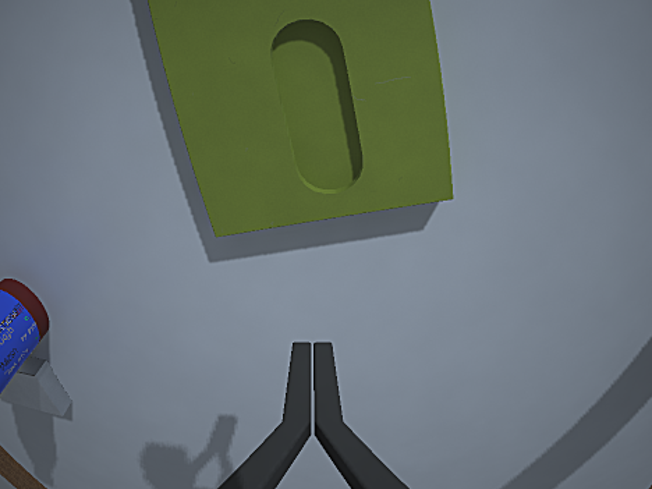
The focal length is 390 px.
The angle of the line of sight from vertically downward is 29°.
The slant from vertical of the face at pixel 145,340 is 90°.
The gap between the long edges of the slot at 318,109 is 3 centimetres.
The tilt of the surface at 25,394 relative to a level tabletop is 0°.
